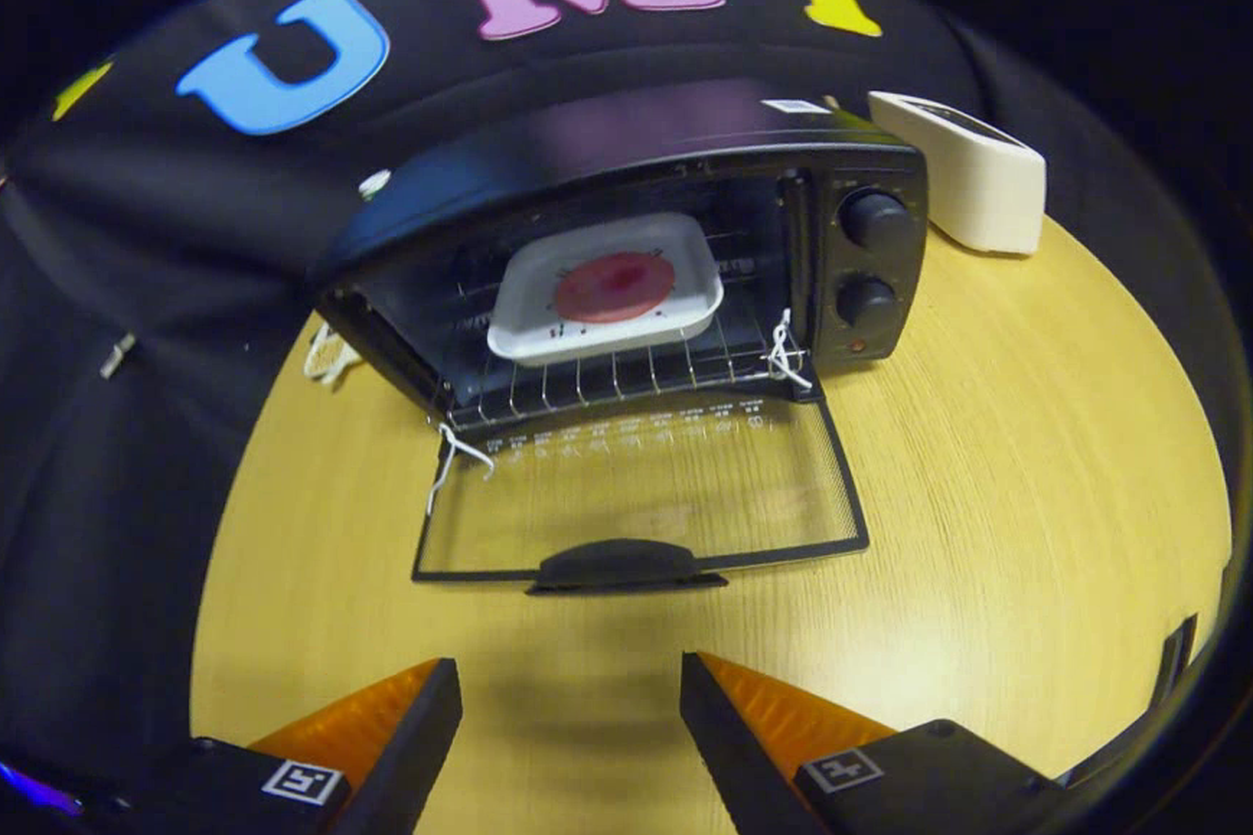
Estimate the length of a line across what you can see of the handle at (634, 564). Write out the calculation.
Real size ≈ 9.8 cm
Endpoints: (539, 567), (700, 563)
Size in the image = √((700 - 539)² + (567 - 563)²) = 161 px
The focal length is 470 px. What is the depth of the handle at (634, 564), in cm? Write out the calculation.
Distance = focal length · real size / size in the image = 470 · 9.8 / 161 = 28.6 cm
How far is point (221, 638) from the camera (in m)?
0.408
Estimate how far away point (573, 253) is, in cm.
33.9
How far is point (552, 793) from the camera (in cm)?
22.5
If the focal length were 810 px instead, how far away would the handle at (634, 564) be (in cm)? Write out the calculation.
Distance = focal length · real size / size in the image = 810 · 9.8 / 161 = 49.3 cm
